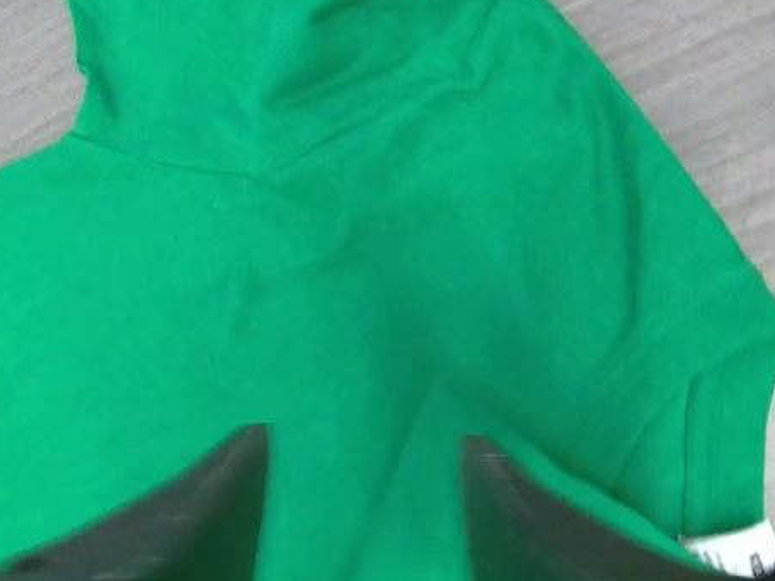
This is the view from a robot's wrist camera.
The arm's lateral step to align the jaws with the bright green cloth t-shirt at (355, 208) is 0.005 metres left.
With respect to the gripper tips, the lateral displacement of the white label is 0.128 metres right.
The camera depth at the bright green cloth t-shirt is 0.250 metres.
